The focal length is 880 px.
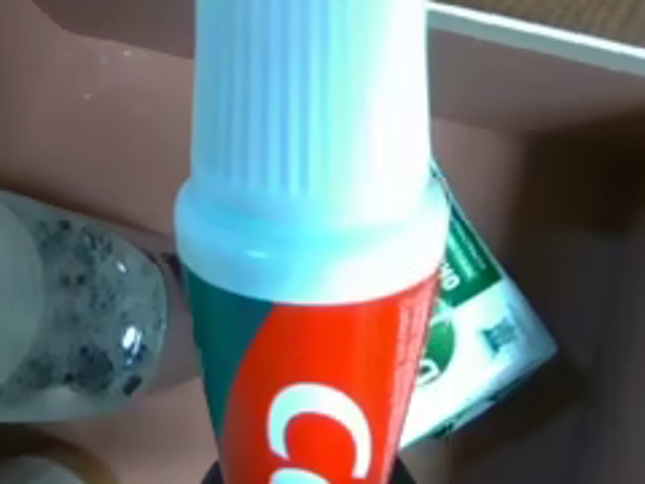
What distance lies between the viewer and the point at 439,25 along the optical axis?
186 mm

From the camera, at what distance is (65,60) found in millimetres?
279

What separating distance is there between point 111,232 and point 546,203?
141 mm

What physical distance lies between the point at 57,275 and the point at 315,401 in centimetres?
11.6

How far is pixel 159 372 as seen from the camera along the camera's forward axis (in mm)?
186

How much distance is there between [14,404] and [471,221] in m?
0.15

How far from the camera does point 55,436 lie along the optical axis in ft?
0.88

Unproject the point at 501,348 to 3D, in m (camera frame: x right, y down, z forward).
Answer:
(0.047, 0.028, 0.236)

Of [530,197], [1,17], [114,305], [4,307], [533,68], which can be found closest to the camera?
[4,307]

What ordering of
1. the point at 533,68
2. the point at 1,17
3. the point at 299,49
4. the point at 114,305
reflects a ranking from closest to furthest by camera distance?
the point at 299,49 < the point at 114,305 < the point at 533,68 < the point at 1,17

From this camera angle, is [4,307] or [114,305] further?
[114,305]

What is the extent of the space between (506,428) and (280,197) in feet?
0.72

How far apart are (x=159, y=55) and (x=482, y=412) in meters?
0.15

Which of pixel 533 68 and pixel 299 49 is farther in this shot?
pixel 533 68

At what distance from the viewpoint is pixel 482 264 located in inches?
9.35

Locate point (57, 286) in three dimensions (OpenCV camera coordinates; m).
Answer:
(-0.051, 0.008, 0.166)

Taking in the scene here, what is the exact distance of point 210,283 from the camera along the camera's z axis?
0.06 metres

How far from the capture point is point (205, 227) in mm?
59

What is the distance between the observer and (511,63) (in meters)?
0.20

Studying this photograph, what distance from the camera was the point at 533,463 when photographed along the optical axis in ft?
0.85

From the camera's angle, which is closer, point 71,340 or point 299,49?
point 299,49

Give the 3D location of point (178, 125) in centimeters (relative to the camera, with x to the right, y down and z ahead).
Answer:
(-4.6, -3.7, 27.5)

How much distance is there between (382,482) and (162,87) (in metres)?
0.23
